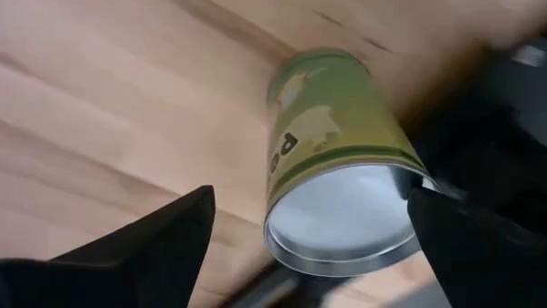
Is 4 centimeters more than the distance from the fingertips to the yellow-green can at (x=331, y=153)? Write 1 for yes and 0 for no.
1
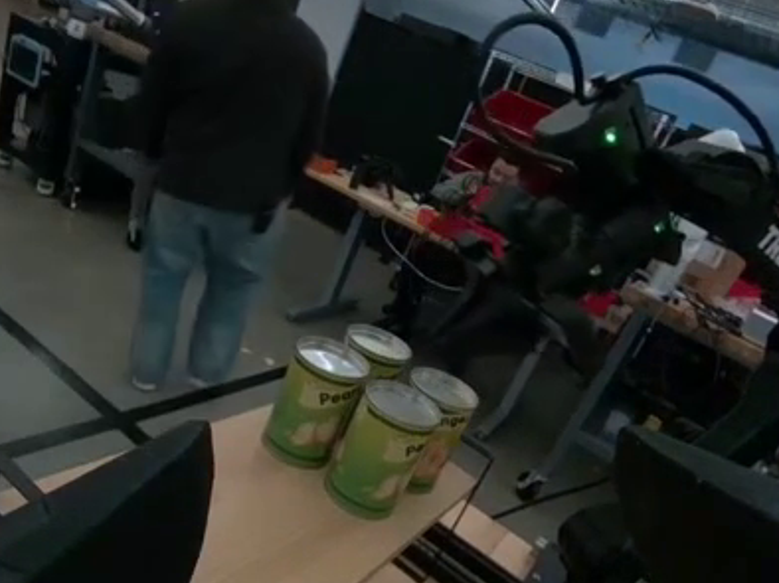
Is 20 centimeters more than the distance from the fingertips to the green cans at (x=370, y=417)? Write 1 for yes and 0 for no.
0
